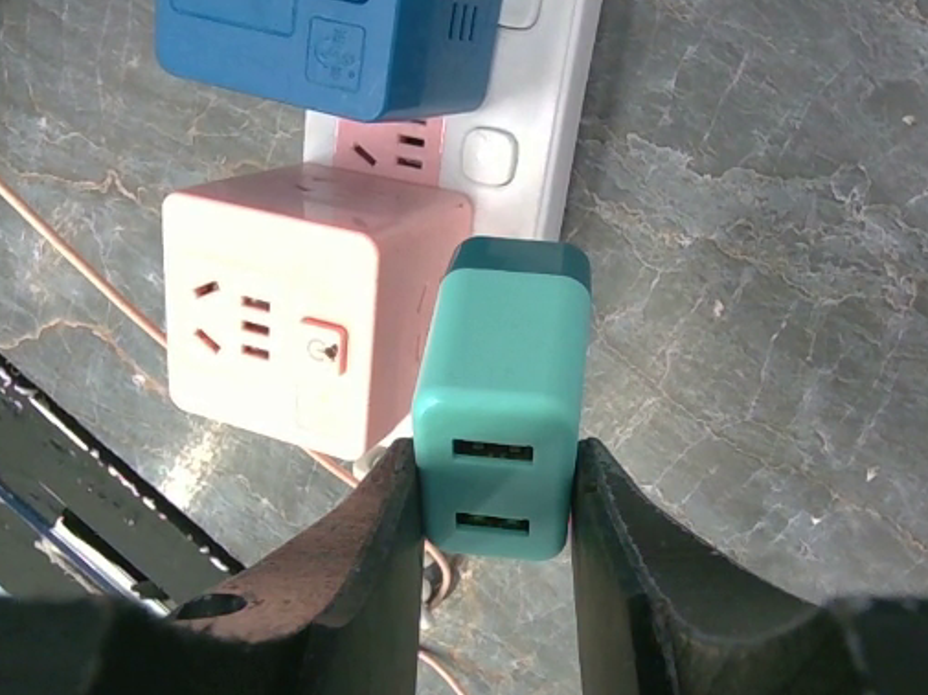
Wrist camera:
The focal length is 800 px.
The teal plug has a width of 1.0 in.
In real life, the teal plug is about 2.2 in long.
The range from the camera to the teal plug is 4.7 in.
